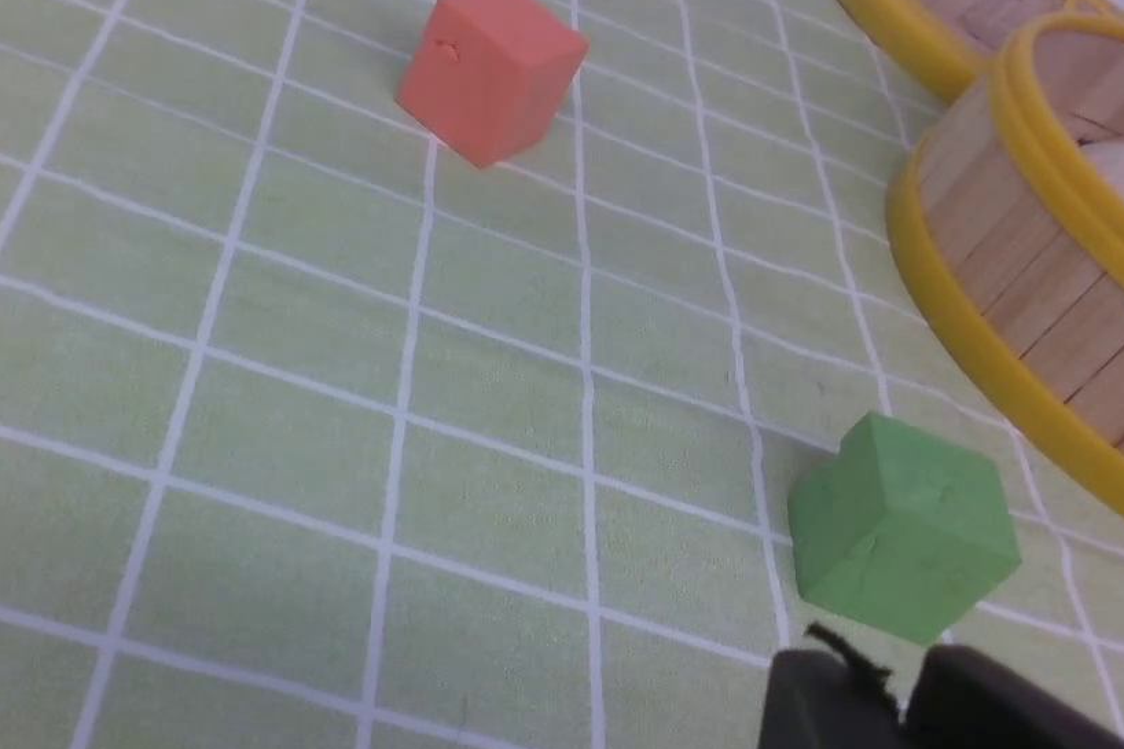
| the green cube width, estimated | 2.1 in. |
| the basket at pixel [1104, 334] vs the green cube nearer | The green cube. |
